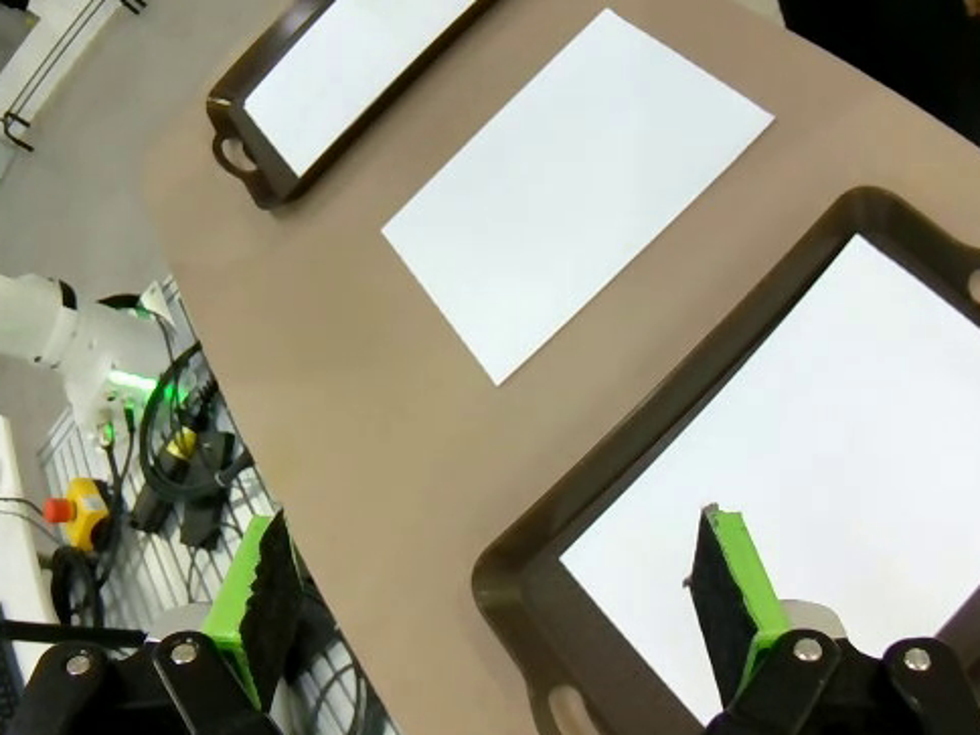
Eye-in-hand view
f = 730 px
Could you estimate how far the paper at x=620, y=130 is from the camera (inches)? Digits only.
22.9
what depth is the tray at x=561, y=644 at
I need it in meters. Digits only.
0.451
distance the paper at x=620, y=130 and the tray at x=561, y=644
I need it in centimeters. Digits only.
39.7
